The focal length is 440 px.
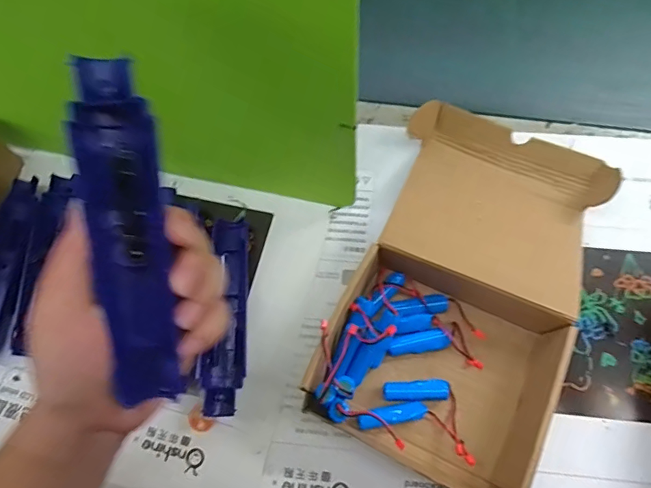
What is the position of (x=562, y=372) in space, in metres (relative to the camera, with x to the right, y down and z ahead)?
(0.170, 0.092, 0.314)

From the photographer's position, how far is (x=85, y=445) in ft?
0.767

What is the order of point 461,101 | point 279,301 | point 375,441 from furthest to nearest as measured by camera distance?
point 461,101
point 279,301
point 375,441

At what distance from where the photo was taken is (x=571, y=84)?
473 millimetres

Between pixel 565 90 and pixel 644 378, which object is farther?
pixel 565 90

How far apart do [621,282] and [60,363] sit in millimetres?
422

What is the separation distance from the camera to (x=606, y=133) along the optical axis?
0.435 m

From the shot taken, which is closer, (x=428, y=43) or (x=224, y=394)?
(x=224, y=394)

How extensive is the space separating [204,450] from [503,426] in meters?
0.240

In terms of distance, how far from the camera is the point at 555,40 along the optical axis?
19.00 inches

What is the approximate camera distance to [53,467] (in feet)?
0.757

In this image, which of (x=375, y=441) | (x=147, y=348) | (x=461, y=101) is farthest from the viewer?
(x=461, y=101)

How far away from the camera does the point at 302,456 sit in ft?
1.162

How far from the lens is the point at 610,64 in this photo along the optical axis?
1.555ft

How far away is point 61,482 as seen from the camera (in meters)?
0.238

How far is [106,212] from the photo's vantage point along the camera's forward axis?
0.731 feet

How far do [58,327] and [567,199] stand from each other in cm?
40.2

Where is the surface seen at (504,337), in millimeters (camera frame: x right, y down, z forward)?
(152, 80, 374)

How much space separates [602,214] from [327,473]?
1.097ft

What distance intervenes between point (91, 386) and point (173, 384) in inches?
1.50

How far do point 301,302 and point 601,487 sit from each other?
275 millimetres

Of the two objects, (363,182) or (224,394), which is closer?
(224,394)

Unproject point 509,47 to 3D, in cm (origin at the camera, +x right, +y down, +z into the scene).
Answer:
(20.3, -21.6, 48.3)
